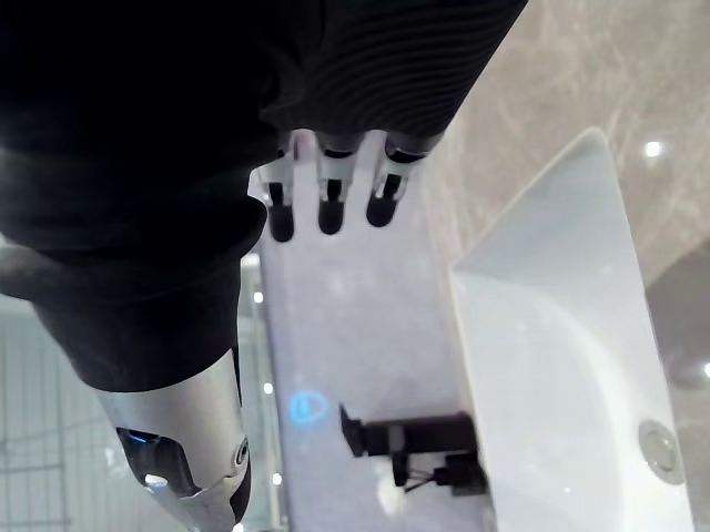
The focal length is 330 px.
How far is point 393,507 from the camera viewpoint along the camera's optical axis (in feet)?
1.758

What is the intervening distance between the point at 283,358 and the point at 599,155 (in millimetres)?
560

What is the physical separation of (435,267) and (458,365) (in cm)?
16.6

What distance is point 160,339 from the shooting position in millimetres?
62

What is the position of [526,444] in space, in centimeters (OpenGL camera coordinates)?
(22.5, -20.7, -41.4)

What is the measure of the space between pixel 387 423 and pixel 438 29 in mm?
547

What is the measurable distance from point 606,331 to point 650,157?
0.272 metres

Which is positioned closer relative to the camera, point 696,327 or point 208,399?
point 208,399

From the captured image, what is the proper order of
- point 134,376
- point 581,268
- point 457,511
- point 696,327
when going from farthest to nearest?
1. point 457,511
2. point 581,268
3. point 696,327
4. point 134,376

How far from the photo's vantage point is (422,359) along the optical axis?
22.22 inches

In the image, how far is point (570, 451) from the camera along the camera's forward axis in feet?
1.281

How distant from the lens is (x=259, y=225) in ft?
0.237

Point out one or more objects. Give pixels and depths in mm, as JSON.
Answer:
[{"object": "stone counter", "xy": [577, 88], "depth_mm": 144}]

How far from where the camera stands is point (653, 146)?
0.354 ft

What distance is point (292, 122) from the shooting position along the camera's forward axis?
91 millimetres

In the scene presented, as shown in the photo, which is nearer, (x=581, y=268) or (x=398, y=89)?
(x=398, y=89)

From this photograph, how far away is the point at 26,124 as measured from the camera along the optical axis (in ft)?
0.124

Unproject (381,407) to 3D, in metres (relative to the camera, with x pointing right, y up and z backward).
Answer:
(0.060, -0.218, -0.567)
